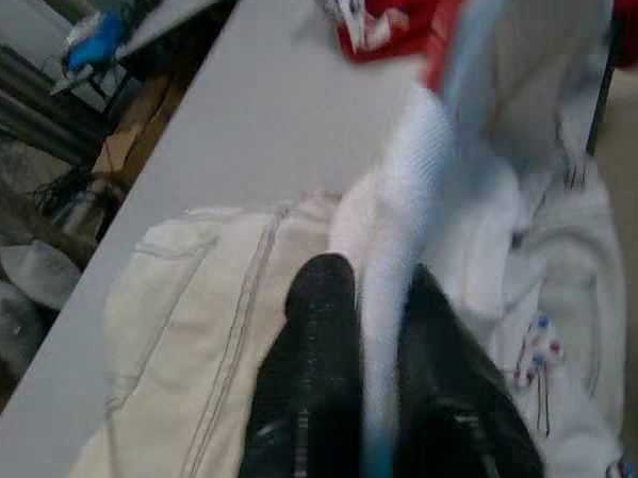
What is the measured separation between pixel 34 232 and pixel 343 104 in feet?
4.222

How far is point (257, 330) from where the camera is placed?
28.8 cm

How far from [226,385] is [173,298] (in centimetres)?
9.4

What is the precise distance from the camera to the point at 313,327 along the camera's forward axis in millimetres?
64

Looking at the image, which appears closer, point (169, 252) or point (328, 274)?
point (328, 274)

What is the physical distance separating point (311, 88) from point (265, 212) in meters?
0.275

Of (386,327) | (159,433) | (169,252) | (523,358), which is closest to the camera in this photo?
(386,327)

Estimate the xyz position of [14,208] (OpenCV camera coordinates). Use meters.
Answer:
(-0.945, -0.096, 1.339)

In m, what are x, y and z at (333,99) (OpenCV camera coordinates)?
(0.017, -0.165, 0.507)

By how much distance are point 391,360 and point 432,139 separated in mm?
39

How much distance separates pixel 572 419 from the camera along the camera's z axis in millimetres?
192

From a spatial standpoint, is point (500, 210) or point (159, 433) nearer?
point (500, 210)

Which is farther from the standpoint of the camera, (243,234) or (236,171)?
(236,171)

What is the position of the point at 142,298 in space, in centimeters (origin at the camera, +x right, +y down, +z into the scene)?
(-15.3, 5.2, 37.1)

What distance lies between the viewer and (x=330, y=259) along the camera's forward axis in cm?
7.7

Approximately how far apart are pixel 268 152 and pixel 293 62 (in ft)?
0.536

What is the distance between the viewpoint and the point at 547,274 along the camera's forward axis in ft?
0.809

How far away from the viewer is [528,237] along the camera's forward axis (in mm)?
259

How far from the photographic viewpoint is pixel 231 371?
280 millimetres

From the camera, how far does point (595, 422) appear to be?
0.193 meters

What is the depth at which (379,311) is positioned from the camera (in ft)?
0.222

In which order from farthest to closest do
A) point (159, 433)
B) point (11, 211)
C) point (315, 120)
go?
point (11, 211), point (315, 120), point (159, 433)
